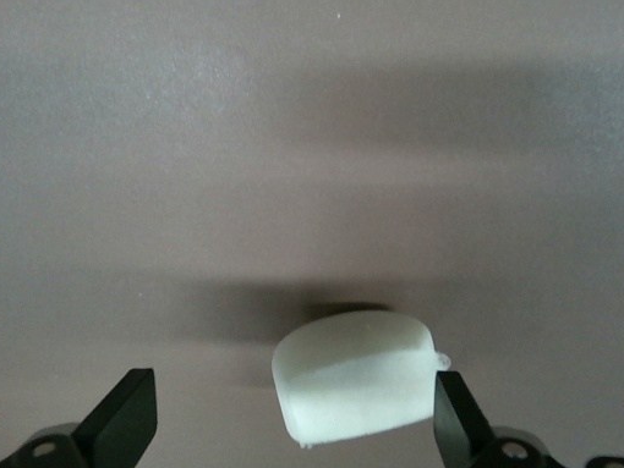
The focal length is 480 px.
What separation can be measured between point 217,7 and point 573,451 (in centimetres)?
24.4

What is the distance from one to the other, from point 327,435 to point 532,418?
10.2 centimetres

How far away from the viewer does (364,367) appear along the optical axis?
17.0 cm

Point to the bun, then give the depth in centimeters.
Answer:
(355, 375), 16.9 centimeters

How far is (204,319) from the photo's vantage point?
207 mm

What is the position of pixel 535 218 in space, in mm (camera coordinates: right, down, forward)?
(89, -6, 187)

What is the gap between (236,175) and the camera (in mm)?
189

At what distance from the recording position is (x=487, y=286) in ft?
0.643

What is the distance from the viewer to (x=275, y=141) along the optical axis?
0.184m

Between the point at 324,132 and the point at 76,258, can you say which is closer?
the point at 324,132

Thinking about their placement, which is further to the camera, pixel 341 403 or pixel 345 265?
pixel 345 265

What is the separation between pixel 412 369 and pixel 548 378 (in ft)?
0.254

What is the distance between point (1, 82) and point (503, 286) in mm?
216

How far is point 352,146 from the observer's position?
0.183m

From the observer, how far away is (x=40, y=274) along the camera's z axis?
0.675ft

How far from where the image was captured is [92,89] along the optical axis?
0.183 m

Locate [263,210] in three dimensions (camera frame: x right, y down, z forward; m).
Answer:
(-0.019, -0.009, 0.192)
